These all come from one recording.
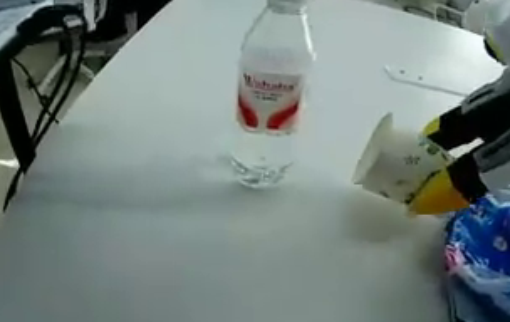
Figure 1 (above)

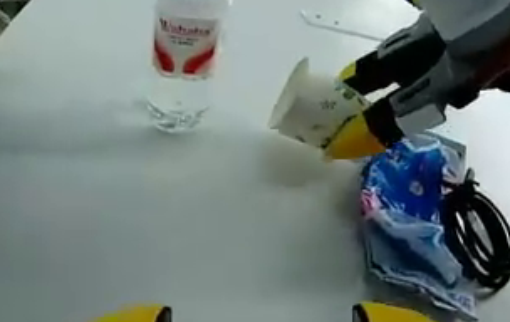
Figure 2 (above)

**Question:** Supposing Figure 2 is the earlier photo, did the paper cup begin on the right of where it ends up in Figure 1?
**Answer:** no

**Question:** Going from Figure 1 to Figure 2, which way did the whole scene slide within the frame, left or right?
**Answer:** left

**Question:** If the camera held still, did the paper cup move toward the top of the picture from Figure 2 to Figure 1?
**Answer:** no

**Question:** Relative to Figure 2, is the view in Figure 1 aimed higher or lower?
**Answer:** higher

